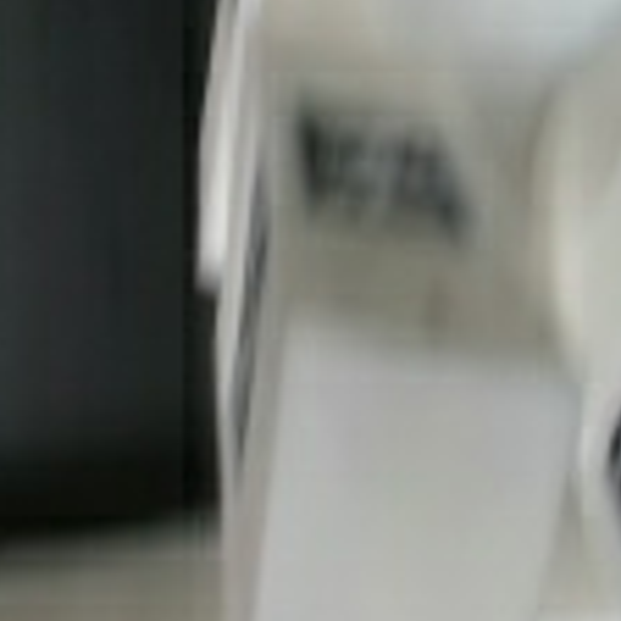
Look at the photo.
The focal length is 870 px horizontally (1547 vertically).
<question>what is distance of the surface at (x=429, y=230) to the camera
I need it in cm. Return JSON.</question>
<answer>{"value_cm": 10.2}</answer>
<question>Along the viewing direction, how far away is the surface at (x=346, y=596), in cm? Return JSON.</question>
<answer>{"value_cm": 9.2}</answer>
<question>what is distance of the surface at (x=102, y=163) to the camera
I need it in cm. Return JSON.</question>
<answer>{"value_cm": 18.6}</answer>
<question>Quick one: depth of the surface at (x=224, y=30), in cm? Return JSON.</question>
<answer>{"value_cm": 17.3}</answer>
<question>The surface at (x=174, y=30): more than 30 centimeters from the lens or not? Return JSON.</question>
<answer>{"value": false}</answer>
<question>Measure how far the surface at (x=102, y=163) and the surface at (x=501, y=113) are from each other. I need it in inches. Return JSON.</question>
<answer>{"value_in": 3.4}</answer>
